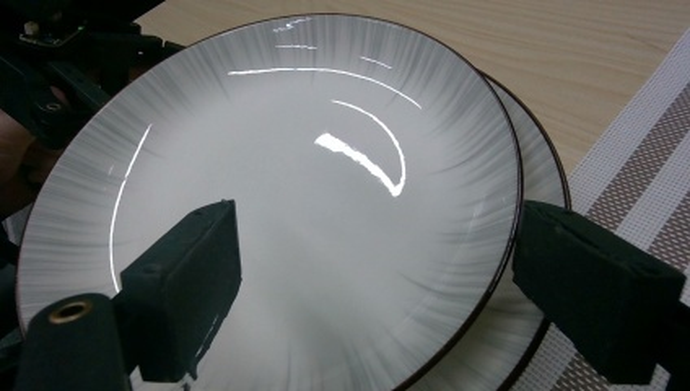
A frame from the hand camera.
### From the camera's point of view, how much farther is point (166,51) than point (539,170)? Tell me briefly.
Looks like 0.144 m.

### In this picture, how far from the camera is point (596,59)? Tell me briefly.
About 0.190 m.

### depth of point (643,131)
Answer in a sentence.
The depth is 0.158 m.

